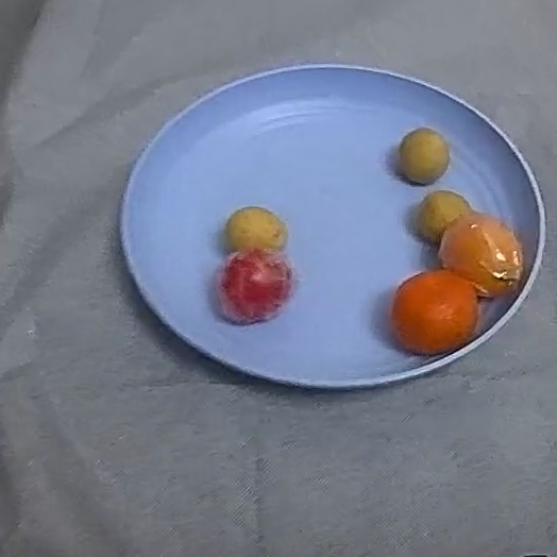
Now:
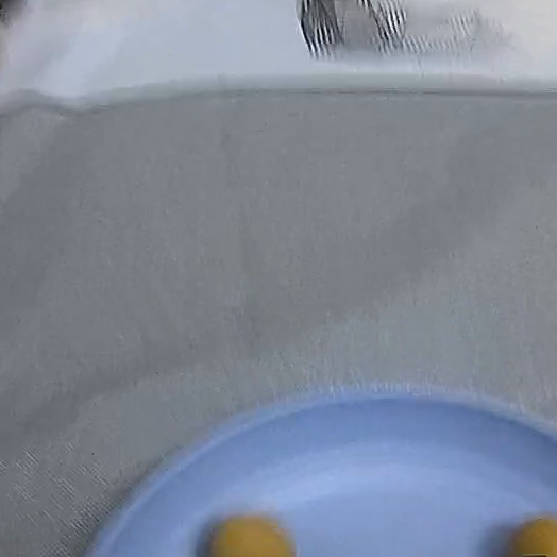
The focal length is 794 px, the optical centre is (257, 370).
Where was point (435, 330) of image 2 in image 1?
[377, 51]
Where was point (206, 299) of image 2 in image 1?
[234, 39]
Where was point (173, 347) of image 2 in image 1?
[212, 63]
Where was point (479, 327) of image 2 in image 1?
[407, 51]
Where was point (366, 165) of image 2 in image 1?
out of view
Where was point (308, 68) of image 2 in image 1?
out of view
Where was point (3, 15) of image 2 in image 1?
out of view
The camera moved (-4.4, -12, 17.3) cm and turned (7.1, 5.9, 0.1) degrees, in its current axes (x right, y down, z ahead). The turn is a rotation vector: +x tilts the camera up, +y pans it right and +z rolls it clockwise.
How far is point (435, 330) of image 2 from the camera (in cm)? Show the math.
In image 1: (377, 51)
Lens distortion: too large to triangulate
Depth by eye ~ 30.0 cm
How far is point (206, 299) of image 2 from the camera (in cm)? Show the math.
In image 1: (234, 39)
Lens distortion: too large to triangulate
Depth by eye ~ 31.0 cm
